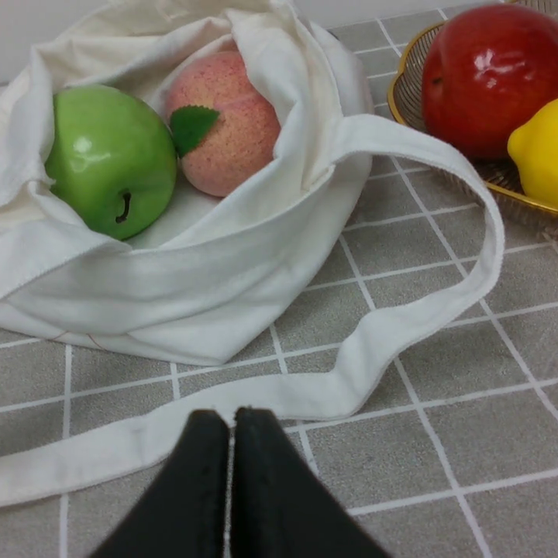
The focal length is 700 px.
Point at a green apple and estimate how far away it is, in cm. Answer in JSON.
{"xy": [108, 156], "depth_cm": 33.2}
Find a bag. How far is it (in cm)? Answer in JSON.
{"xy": [181, 287], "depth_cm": 29.6}
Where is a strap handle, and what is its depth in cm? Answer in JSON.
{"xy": [397, 340], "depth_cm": 28.0}
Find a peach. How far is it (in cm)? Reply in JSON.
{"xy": [229, 128], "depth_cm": 35.3}
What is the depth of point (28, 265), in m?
0.244
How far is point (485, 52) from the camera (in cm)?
34.9
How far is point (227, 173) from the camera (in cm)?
36.5
